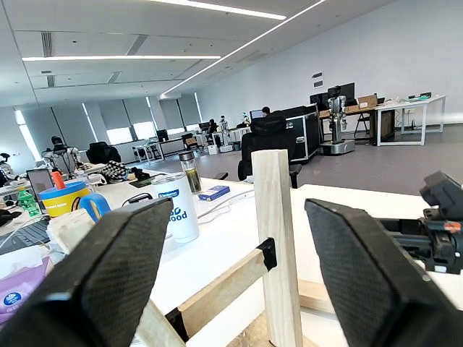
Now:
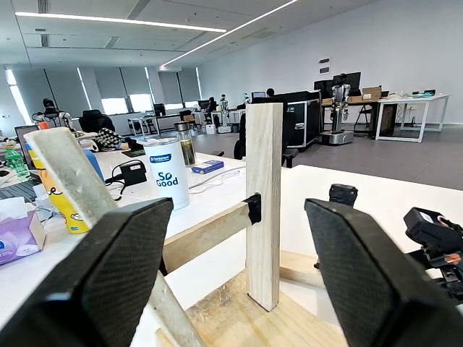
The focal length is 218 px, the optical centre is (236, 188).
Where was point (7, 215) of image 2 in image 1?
[23, 264]
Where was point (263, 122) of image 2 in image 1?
[270, 170]
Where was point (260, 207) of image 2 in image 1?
[275, 252]
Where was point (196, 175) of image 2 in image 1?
[203, 202]
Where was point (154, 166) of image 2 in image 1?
hidden
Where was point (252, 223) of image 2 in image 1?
[268, 269]
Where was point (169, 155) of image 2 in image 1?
[177, 191]
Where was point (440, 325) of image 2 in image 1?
on the gripper
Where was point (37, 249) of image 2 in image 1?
hidden
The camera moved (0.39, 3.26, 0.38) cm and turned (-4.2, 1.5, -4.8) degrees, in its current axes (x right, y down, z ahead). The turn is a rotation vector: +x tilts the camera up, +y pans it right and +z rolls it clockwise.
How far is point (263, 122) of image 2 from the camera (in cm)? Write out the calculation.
Same point in image 1: (270, 170)
Lens distortion: small
Corrected for the turn = (270, 170) rotated by (4.2, -1.5, 4.8) degrees = (266, 157)
Shift in y = 157 - 122 = 35 px
Pixels from centre = 157 - 188 = -31 px
Depth = (focal length * move down - pixels from centre * move ahead) / shift = (218 * 3.26 - (-31) * 0.38) / 35 = (710.68 - (-11.78)) / 35 = 722.46 / 35 = 20.6 cm
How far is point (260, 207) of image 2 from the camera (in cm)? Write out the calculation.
Same point in image 1: (275, 252)
Lens distortion: small
Corrected for the turn = (275, 252) rotated by (4.2, -1.5, 4.8) degrees = (264, 237)
Shift in y = 237 - 207 = 30 px
Pixels from centre = 237 - 188 = 49 px
Depth = (focal length * move down - pixels from centre * move ahead) / shift = (218 * 3.26 - 49 * 0.38) / 30 = (710.68 - 18.62) / 30 = 692.06 / 30 = 23.1 cm
